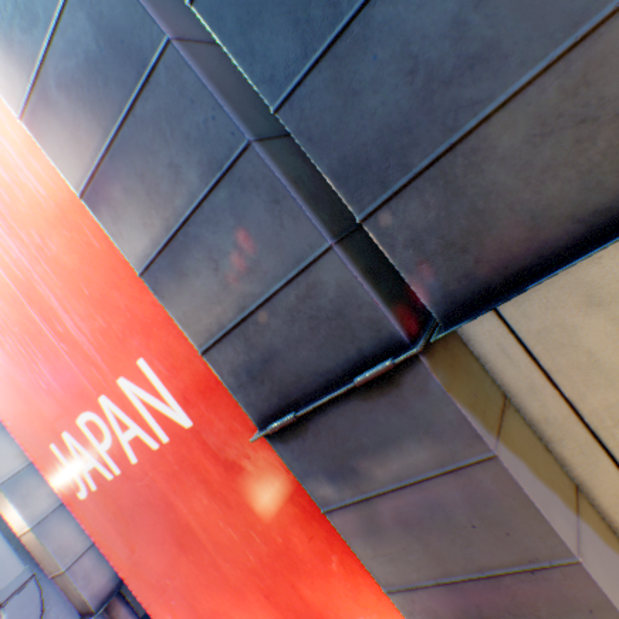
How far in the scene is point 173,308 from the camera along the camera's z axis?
228cm

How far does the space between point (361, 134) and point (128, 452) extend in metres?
3.04

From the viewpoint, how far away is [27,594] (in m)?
4.42

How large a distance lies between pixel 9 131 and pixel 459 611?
11.6 ft

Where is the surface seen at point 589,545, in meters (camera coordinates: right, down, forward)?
(1.12, 0.93, 1.88)

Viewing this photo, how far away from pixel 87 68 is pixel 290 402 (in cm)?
174

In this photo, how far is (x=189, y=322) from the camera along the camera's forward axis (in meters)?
2.27

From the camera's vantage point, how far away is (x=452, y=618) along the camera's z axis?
7.30 feet

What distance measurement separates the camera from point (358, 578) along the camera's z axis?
9.24ft

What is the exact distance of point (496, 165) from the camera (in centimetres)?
133

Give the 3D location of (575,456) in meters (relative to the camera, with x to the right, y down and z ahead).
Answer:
(1.21, 0.66, 2.10)

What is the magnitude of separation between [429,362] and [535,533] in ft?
2.54

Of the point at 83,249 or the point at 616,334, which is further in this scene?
the point at 83,249

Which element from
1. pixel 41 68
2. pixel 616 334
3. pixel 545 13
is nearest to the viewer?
pixel 545 13

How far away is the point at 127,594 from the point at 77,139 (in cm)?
488

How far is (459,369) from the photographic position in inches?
74.1

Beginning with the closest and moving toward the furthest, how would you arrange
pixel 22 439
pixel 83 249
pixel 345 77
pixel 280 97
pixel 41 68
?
1. pixel 345 77
2. pixel 280 97
3. pixel 41 68
4. pixel 83 249
5. pixel 22 439

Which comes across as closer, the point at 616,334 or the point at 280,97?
the point at 280,97

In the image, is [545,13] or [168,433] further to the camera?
[168,433]

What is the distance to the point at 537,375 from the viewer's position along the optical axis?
2.03 meters

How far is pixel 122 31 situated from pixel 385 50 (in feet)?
3.66

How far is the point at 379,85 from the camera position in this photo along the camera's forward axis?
1.39 metres

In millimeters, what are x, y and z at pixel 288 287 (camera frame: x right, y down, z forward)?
(-84, -99, 1886)
